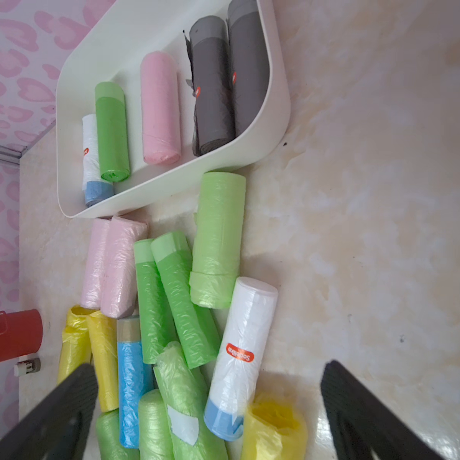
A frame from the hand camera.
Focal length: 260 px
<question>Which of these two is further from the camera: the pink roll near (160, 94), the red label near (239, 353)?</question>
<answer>The pink roll.</answer>
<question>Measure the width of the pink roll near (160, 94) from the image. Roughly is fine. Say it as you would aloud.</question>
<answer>Five centimetres.</answer>
